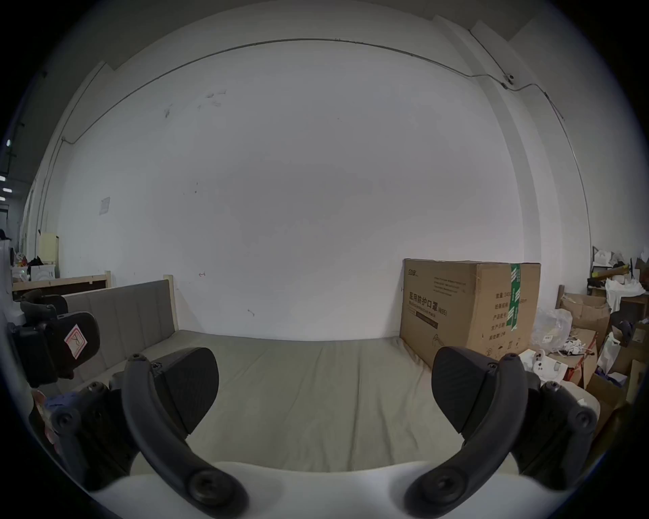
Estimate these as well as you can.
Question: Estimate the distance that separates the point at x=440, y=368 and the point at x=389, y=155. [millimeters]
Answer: Roughly 1286 millimeters in a straight line.

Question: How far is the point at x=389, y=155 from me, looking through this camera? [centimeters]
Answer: Its depth is about 107.4 centimeters.

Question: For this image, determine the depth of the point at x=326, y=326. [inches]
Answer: I'd estimate 43.0 inches.

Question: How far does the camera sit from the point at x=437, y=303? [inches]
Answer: 29.0 inches or so.

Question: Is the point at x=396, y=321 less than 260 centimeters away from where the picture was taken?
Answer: yes

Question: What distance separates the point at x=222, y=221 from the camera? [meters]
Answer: Depth: 1.053 meters.

